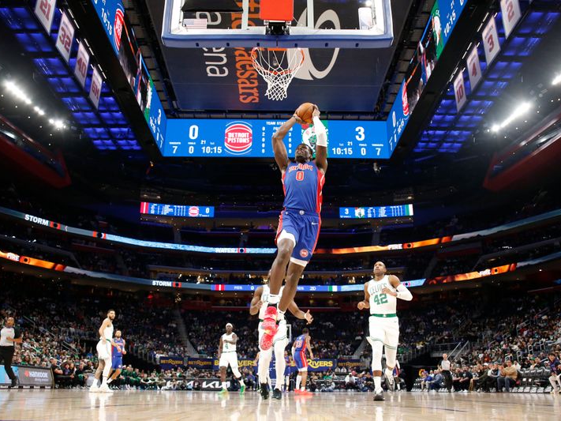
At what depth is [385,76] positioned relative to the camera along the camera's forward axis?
60.2ft

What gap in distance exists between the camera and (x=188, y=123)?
61.9 ft

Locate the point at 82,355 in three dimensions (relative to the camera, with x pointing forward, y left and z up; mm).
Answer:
(26528, 10989, -8054)

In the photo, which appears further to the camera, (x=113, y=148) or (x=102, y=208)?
(x=102, y=208)

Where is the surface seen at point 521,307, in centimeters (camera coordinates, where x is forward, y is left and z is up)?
(2924, -1446, -581)

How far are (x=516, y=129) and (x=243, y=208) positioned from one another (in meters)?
20.6

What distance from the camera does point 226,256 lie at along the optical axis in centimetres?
4000

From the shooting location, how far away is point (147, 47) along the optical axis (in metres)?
18.3

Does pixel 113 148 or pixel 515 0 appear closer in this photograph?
pixel 515 0

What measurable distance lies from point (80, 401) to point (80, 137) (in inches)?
850

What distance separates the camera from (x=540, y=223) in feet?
96.7

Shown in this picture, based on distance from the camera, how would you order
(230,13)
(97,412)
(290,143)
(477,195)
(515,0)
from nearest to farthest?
(97,412) → (230,13) → (515,0) → (290,143) → (477,195)

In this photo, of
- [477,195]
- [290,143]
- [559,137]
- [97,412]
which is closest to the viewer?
[97,412]

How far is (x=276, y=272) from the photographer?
16.6 ft

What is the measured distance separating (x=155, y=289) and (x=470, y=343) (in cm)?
2271

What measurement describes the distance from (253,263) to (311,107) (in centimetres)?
3478

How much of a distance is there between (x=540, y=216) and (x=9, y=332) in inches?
1084

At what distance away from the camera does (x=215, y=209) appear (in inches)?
1516

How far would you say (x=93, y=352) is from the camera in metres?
28.2

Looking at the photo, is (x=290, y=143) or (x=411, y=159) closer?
(x=290, y=143)

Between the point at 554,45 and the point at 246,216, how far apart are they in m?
25.5

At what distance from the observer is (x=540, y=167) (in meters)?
27.2

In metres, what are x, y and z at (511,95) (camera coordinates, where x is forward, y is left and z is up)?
(21.02, -9.96, 4.97)
